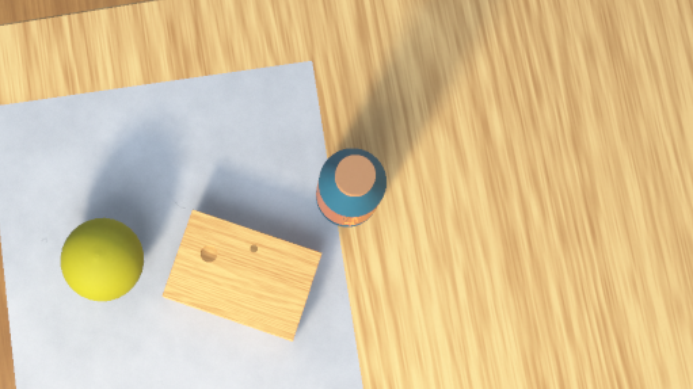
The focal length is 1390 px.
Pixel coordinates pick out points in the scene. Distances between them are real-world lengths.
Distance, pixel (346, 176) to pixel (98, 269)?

21 cm

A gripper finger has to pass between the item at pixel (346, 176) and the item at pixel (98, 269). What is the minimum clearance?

15 cm

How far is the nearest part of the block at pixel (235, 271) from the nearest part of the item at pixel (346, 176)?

3 cm

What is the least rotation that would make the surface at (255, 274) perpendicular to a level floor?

90°

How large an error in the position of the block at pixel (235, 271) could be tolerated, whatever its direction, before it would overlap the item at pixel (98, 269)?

2 cm

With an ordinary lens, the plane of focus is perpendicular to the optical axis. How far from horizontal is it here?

8°

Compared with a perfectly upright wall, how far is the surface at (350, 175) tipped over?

90°

